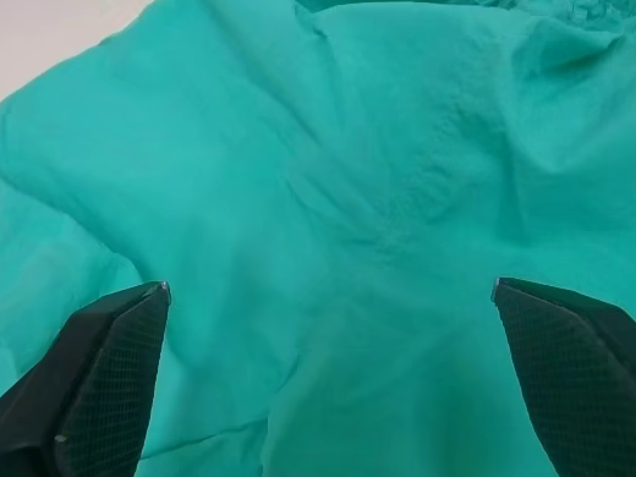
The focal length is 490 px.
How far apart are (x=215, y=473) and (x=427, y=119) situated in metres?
0.130

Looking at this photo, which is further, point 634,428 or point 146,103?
point 146,103

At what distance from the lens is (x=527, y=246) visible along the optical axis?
148mm

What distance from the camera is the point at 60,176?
0.609ft

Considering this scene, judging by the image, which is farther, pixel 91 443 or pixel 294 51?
pixel 294 51

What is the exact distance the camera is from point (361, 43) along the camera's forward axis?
0.572 feet

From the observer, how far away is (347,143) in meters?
0.176

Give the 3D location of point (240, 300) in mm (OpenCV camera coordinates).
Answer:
(-27, 21, 166)

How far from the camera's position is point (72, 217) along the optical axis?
17.9cm

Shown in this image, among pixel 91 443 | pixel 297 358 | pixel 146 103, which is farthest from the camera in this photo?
pixel 146 103

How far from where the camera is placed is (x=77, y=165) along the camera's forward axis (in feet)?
0.611

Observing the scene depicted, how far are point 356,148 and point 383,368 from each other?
77mm

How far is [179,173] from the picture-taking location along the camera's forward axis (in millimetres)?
183

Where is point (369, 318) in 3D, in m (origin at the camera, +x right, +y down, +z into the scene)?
(0.016, 0.025, 0.148)

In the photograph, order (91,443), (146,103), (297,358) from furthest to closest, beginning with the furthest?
(146,103)
(297,358)
(91,443)

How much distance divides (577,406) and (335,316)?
8.4cm

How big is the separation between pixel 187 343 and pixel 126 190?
65 millimetres

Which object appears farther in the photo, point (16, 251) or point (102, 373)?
point (16, 251)

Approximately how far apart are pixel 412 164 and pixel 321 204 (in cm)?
3.4

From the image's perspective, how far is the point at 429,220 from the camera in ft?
0.520

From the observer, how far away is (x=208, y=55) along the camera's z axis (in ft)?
0.680

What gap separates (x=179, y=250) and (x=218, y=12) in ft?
0.370

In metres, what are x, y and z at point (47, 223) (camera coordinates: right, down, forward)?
(-0.103, -0.006, 0.179)
